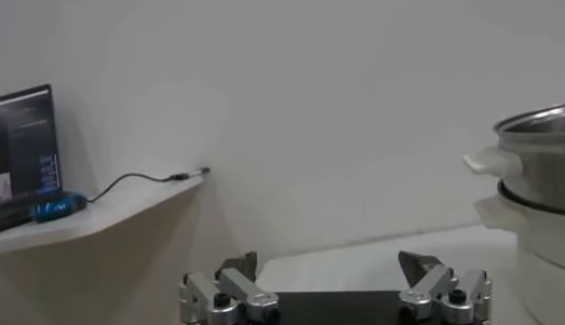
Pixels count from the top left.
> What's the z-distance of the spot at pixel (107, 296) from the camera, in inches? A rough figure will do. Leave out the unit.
34
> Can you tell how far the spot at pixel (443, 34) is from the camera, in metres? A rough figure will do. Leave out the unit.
0.64
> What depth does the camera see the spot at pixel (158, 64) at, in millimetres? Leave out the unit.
751
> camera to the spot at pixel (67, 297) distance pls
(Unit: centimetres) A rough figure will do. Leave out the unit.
88
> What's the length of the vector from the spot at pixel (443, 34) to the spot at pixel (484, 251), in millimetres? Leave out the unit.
394
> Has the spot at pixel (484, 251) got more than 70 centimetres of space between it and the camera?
no
